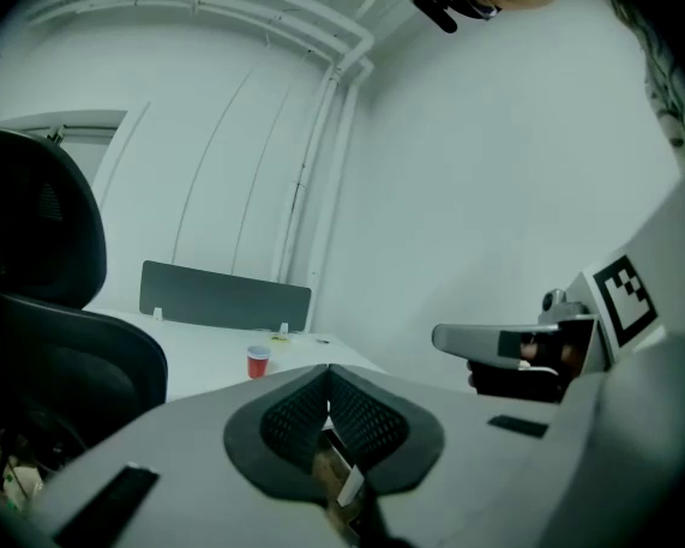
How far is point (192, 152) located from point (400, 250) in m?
1.179

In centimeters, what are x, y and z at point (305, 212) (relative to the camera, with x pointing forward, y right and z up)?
(102.8, -21.7, 36.4)

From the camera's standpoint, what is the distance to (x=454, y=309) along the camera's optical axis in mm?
586

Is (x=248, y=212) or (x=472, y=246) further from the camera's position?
(x=248, y=212)

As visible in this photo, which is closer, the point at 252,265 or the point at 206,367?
the point at 206,367

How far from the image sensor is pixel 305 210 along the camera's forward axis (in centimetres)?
102.8

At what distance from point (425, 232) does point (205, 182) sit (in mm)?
1083

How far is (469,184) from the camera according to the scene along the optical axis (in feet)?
1.974

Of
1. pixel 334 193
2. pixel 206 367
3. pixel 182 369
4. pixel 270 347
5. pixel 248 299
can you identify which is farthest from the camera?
pixel 334 193

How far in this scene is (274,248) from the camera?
871 mm

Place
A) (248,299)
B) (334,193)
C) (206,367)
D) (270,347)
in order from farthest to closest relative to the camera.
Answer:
(334,193), (248,299), (270,347), (206,367)

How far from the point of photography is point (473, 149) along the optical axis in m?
0.590

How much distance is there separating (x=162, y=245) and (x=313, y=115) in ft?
3.815

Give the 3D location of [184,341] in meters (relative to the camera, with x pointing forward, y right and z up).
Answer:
(0.495, -0.569, -0.243)

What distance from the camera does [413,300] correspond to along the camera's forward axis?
73.3 centimetres

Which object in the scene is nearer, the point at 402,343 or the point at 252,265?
the point at 402,343

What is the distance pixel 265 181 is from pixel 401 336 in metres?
1.037

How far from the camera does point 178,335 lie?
512 mm

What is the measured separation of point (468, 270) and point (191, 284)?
42.84 inches

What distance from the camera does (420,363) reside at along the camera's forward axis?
0.639 meters

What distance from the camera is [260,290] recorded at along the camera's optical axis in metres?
0.795

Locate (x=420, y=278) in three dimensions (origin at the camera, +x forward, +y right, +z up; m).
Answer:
(0.727, 0.324, -0.019)

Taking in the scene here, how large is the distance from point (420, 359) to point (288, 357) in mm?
508
